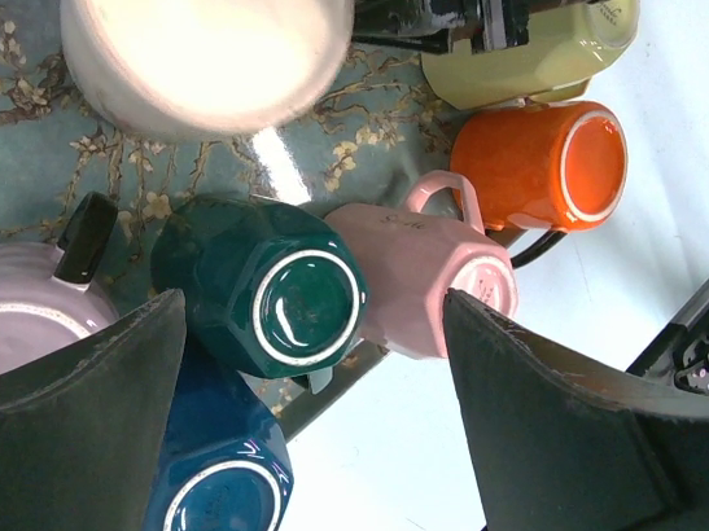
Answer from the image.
If the handle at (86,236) and the pink mug at (414,255) swapped places, which way would the handle have to move across the image, left or right?
Answer:
right
Hooking the handle and towing it leftward across the picture would take it which way, away from the centre or toward the centre?
Answer:
away from the centre
Which direction word would mislead someone about where the teal mug at (270,280) is relative to the pink mug at (414,255), right or left?
Answer:
right
